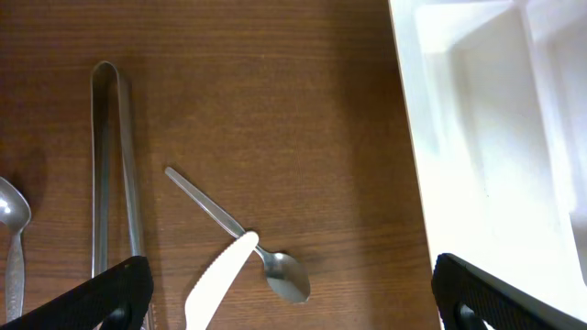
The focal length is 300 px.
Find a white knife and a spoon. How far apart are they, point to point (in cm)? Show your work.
White knife: pixel (208, 291), depth: about 21.7 cm
Spoon: pixel (286, 274), depth: about 21.4 cm
Difference in the image plane: about 5.9 cm
Depth difference = 21.7 - 21.4 = 0.3 cm
Distance = sqrt(difference in the image plane^2 + depth difference^2) = sqrt(5.9^2 + 0.3^2) = 5.9 cm
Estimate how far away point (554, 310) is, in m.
0.06
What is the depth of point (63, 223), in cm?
21.8
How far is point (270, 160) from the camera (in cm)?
23.2
